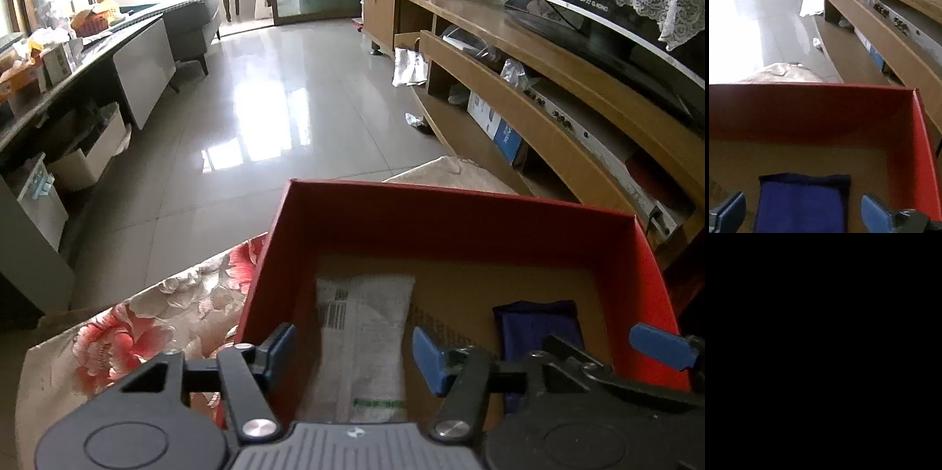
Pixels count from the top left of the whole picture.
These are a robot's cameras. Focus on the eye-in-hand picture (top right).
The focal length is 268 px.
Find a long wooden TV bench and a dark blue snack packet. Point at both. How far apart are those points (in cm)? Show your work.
Long wooden TV bench: at (931, 13), depth ~ 25.4 cm
Dark blue snack packet: at (800, 222), depth ~ 19.1 cm
Difference across the image ~ 24.9 cm
Depth difference = 25.4 - 19.1 = 6.3 cm
Straight-line distance = sqrt(difference across the image**2 + depth difference**2) = sqrt(24.9**2 + 6.3**2) = 25.7 cm
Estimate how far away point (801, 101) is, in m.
0.222
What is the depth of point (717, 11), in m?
1.323
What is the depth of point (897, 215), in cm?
9.3
